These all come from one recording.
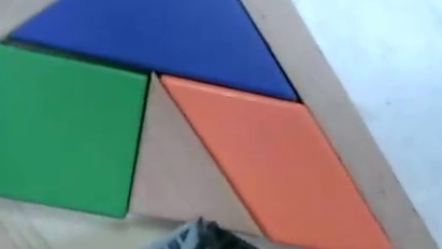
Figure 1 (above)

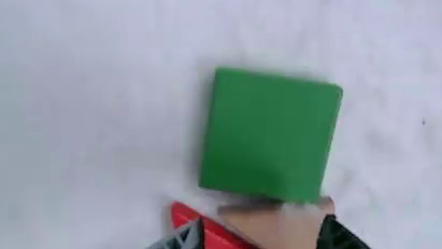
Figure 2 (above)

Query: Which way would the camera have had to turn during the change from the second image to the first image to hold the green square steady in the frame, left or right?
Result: Left.
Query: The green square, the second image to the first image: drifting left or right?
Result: Left.
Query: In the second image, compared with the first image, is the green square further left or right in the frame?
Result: Right.
